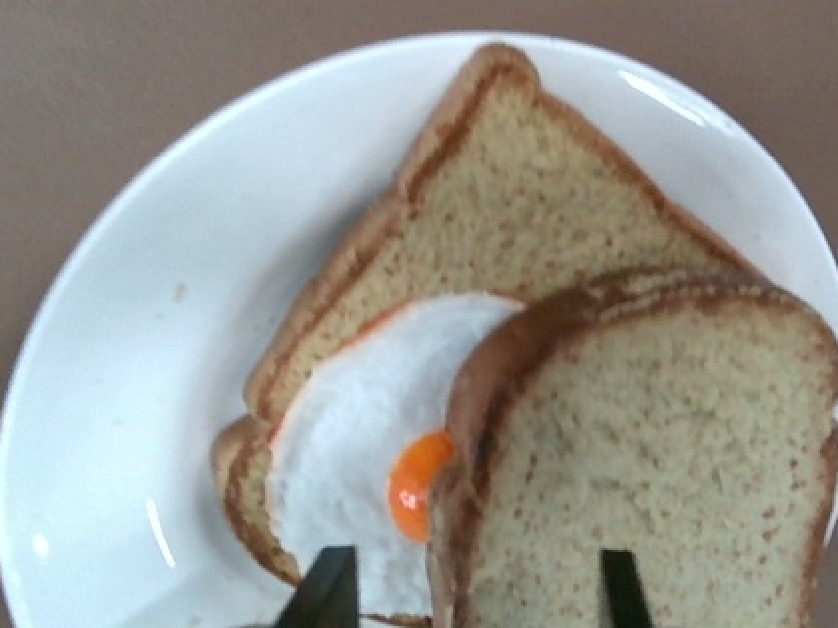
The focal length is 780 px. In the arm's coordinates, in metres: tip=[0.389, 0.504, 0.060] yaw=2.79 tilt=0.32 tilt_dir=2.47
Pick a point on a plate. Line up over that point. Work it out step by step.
Plate: pixel (122, 563)
Spot straight below the gripper: (482, 593)
Gap right in the image: about -0.076 m
Gap up in the image: about 0.001 m
Image right, in the arm's axes = (cos(yaw), sin(yaw)) = (cos(2.79), sin(2.79)) = (-0.939, 0.344)
Image up, in the arm's axes = (-sin(yaw), cos(yaw)) = (-0.344, -0.939)
Move = gap right * image right + gap up * image up = -0.076 * (-0.939, 0.344) + 0.001 * (-0.344, -0.939) = (0.071, -0.027) m
New position = tip + move = (0.389, 0.504) + (0.071, -0.027) = (0.460, 0.477) m
Distance to move = sqrt(0.071^2 + (-0.027)^2) = 0.076 m
Lined up before moving (within 0.02 m)? 0.076 >= 0.02, so no
